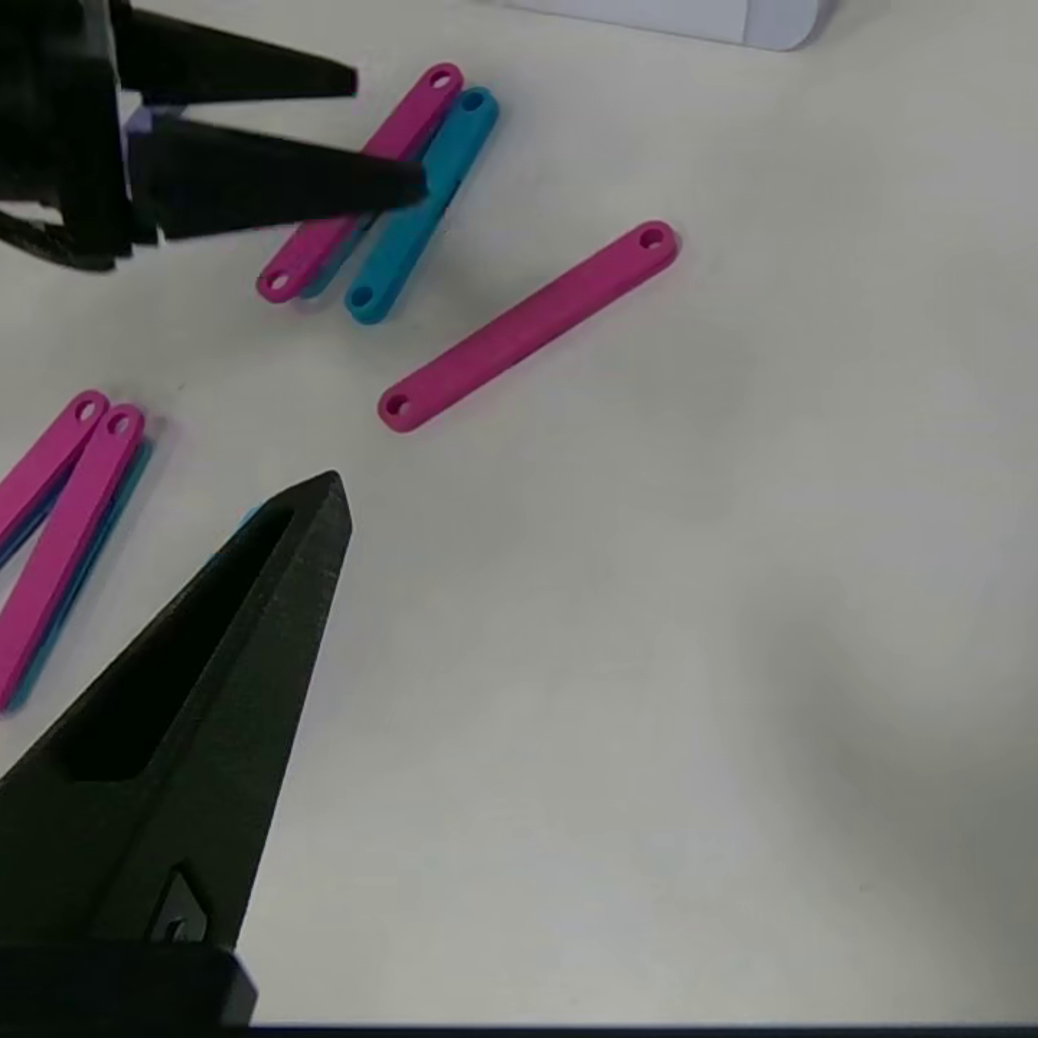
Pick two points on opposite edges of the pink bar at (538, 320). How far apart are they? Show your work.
Physical size ≈ 12.8 cm
Opposite edges: (384, 420), (674, 232)
Size in the image = sqrt((674 - 384)^2 + (420 - 232)^2) = 346 px
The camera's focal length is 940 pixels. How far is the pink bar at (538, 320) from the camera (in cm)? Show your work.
Depth = focal length * physical size / size in the image = 940 * 12.8 / 346 = 34.8 cm
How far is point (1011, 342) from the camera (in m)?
0.307
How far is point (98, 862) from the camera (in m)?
0.070
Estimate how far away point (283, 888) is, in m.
0.293
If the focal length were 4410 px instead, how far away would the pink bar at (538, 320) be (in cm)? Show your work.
Depth = focal length * physical size / size in the image = 4410 * 12.8 / 346 = 163.1 cm
